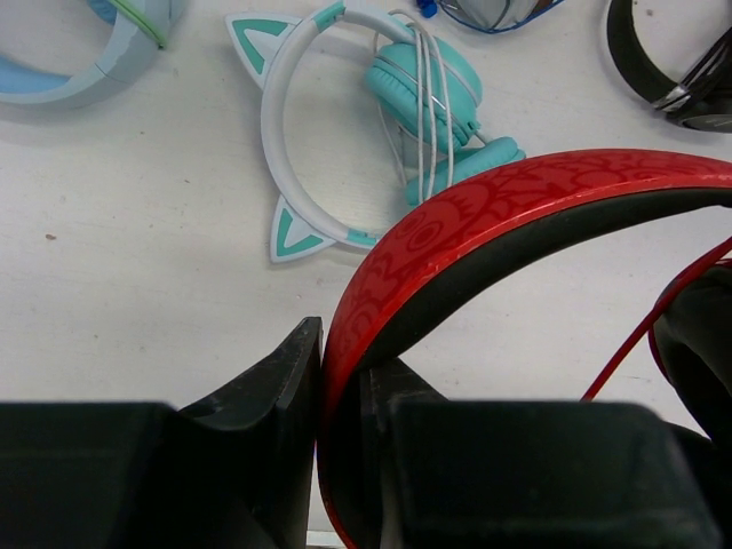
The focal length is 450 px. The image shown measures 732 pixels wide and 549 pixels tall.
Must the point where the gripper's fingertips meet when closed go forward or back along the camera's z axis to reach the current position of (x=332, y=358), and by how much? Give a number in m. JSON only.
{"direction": "back", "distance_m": 0.043}

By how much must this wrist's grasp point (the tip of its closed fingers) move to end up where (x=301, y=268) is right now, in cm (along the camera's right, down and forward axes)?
(-3.9, -2.5, 20.7)

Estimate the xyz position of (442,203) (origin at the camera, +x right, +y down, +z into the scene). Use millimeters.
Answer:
(20, -18, 106)

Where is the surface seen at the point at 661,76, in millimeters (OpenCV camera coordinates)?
(245, -163, 357)

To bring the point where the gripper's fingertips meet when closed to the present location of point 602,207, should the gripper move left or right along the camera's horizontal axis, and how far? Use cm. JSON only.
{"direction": "right", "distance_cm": 5.7}

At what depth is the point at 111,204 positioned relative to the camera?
1.091ft

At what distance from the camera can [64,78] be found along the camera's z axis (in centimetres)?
28.4

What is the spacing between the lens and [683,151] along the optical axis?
1.327 ft

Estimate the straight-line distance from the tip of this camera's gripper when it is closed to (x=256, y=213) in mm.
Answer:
223

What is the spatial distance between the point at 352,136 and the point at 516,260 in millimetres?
283

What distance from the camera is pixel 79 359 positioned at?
33.4cm

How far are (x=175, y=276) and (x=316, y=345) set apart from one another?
0.253m

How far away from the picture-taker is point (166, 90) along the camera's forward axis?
335mm

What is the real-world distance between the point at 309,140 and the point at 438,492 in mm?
349

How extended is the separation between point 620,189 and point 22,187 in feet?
1.248

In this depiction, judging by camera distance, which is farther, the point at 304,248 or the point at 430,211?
the point at 304,248

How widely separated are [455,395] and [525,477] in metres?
0.368

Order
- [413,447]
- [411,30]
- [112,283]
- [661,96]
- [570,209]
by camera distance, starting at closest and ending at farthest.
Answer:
1. [413,447]
2. [570,209]
3. [411,30]
4. [112,283]
5. [661,96]

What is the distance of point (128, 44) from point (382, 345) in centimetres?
28.2

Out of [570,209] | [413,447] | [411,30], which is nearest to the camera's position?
[413,447]

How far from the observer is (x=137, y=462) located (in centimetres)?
3.4

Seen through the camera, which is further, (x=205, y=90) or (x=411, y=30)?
(x=205, y=90)

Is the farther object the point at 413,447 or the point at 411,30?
the point at 411,30

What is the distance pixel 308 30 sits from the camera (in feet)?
0.978

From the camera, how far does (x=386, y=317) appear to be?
9.5 cm

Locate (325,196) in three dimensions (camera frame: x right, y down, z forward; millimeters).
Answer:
(-25, -65, 356)

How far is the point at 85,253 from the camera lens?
1.086 feet
